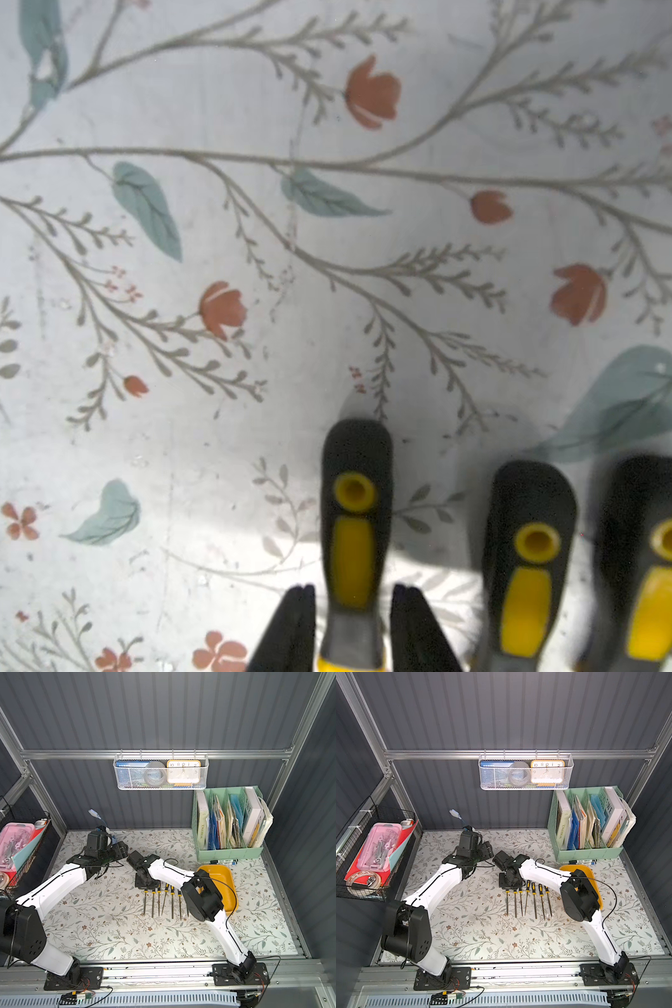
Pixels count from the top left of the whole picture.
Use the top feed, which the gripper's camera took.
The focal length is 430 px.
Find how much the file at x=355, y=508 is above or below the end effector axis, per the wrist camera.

up by 2.7 cm

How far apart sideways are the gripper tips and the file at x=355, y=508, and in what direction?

left by 0.1 cm

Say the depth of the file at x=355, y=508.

8.4 cm

